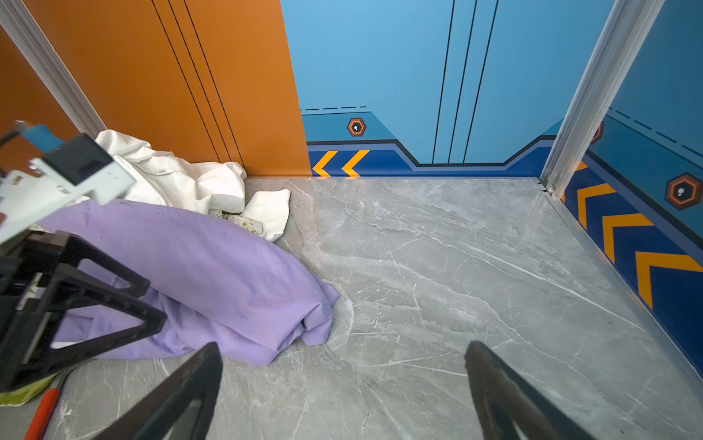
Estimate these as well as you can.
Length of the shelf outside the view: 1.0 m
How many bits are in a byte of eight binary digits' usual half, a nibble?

Four bits

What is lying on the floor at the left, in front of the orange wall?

It is a pile of fabric.

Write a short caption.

A robot gripper's view of crumpled fabric on a grey marbled floor beside brightly coloured panels.

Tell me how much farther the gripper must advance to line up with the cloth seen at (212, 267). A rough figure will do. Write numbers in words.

twenty-three centimetres

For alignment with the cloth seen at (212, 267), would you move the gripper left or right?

left

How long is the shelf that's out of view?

1.0 m

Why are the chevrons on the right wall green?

The chevrons on the right wall are actually yellow-orange, not green.

